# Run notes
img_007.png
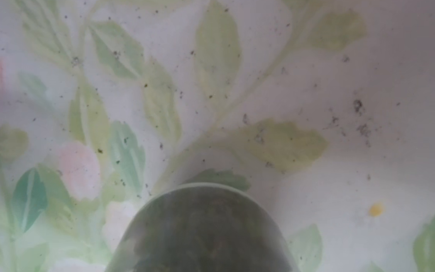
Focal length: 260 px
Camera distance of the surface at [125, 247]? About 74 mm from the camera.
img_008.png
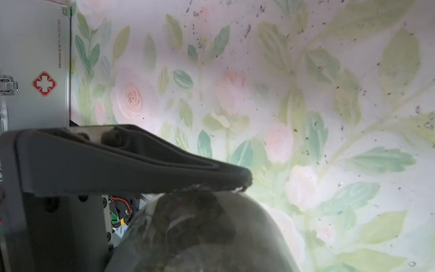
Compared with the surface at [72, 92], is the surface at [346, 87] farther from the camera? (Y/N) N.
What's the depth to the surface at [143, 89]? 376 mm.
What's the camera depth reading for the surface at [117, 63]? It's 398 mm away.
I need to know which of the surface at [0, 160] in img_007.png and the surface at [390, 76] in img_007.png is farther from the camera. The surface at [0, 160] in img_007.png, I'd say.
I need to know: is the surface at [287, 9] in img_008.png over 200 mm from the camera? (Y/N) Y.
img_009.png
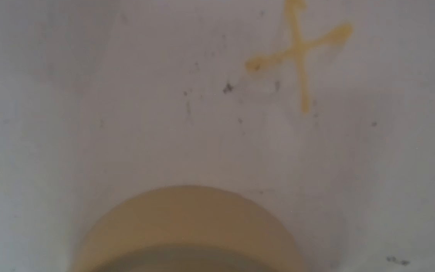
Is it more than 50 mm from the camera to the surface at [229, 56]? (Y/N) Y.
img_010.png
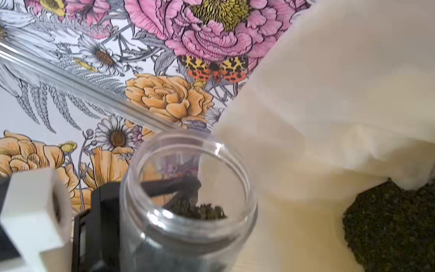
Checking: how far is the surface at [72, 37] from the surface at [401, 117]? The distance is about 629 mm.
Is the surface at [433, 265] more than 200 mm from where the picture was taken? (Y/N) Y.
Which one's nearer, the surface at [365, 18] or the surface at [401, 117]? The surface at [365, 18].
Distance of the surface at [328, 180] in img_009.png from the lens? Roughly 80 mm from the viewpoint.
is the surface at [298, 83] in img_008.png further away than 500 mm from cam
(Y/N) N.
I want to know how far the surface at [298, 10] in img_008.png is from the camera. About 254 mm.
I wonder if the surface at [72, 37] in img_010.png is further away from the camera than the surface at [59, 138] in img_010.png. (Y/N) N.
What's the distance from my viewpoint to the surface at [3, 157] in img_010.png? 606 mm.
